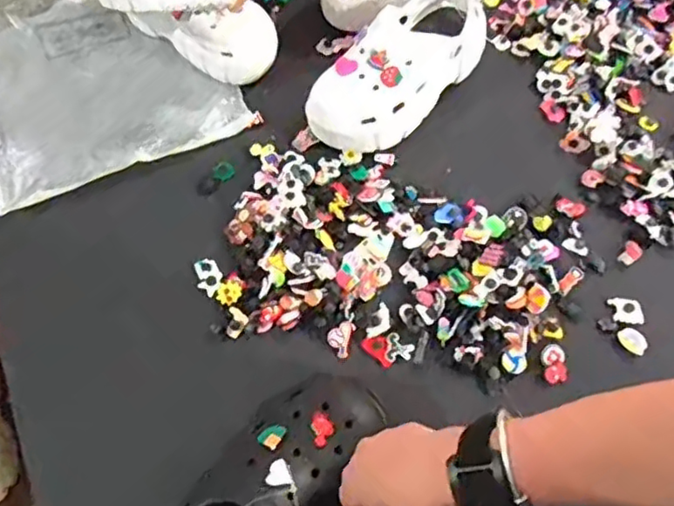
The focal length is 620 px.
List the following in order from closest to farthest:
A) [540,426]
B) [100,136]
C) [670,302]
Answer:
1. [540,426]
2. [670,302]
3. [100,136]

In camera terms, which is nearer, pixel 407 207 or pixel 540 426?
pixel 540 426

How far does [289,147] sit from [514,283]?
32.5cm

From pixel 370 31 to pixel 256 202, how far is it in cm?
24.5

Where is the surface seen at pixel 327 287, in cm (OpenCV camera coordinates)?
(-1.0, 3.7, 67.1)

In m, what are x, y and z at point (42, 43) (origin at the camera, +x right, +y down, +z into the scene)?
(-0.402, -0.287, 0.852)

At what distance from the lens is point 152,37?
2.854 feet

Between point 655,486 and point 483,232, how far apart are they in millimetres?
365

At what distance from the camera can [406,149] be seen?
0.766 m

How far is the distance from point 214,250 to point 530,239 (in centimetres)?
40.5

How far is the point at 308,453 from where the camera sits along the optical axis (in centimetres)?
52.5

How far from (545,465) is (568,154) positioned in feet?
1.520

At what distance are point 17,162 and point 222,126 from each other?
0.246 m

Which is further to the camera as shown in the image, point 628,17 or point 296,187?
point 628,17

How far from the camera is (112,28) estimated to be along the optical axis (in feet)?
2.882

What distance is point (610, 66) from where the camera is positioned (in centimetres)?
77.0

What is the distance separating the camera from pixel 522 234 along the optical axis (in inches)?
26.78

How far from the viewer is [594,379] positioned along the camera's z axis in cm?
61.3

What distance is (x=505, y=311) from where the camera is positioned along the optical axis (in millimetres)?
641

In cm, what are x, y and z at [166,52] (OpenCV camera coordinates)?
(-23.4, -27.6, 85.6)

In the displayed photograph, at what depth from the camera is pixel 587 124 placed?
744 mm

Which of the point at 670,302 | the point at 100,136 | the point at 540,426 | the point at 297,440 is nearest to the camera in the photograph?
the point at 540,426
